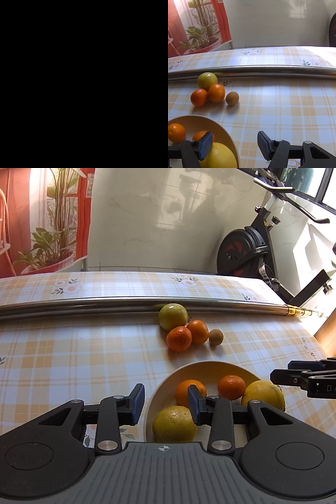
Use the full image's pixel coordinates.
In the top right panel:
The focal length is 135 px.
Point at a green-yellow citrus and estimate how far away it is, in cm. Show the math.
Pixel: (207, 81)
Edge pixels: (198, 87), (215, 74)
Apparent span = sqrt((215 - 198)**2 + (87 - 74)**2) = 21 px
Physical span ~ 4.5 cm
Depth = focal length * physical span / apparent span = 135 * 4.5 / 21 = 28.9 cm
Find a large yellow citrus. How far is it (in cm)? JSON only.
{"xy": [221, 158], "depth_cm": 15.0}
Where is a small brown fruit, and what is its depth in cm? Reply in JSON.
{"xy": [232, 98], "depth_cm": 25.3}
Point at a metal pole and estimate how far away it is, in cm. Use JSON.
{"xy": [277, 69], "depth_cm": 27.5}
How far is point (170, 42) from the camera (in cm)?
83.8
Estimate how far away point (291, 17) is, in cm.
100.4
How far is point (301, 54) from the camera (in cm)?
34.2
